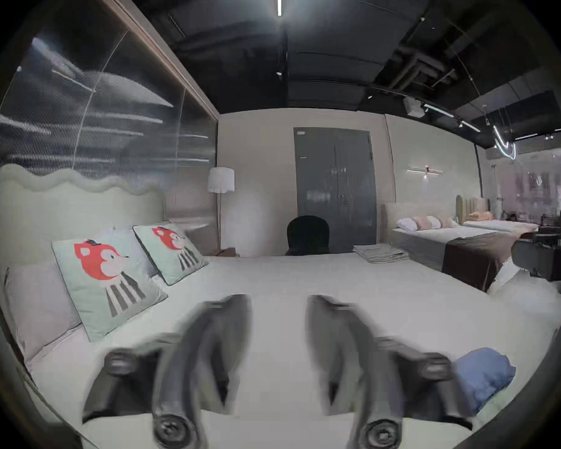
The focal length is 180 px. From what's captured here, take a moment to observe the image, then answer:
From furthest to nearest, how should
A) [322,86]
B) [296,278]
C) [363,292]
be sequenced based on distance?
[322,86] → [296,278] → [363,292]

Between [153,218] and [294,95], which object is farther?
[294,95]

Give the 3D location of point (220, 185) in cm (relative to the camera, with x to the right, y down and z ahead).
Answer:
(-75.1, -49.5, 209.2)

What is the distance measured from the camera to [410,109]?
97.87 inches

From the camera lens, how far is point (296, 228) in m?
2.009

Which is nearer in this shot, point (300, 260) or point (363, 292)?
point (363, 292)

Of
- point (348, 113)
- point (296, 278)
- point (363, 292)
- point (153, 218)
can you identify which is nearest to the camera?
point (363, 292)

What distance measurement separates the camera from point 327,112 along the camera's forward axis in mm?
2693

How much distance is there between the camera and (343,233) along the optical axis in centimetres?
287.5

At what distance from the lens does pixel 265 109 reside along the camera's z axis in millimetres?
2708

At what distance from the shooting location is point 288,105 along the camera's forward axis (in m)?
2.661

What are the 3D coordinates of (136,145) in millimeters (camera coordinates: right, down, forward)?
(-1169, -639, 1011)

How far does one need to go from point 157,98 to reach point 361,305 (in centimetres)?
223.3

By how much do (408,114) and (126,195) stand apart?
474.2 centimetres

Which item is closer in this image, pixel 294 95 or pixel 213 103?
pixel 294 95

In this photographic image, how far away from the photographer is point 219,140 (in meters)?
2.768

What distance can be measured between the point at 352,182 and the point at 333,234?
3.141 ft

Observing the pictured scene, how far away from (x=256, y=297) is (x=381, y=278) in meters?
0.612

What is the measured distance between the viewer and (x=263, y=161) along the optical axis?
2.783m

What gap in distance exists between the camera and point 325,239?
6.242 feet

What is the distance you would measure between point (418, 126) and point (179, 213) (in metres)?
4.676

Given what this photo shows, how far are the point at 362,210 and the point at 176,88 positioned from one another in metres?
3.296

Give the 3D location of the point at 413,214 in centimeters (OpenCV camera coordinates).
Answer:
(237.5, -17.0, 253.9)
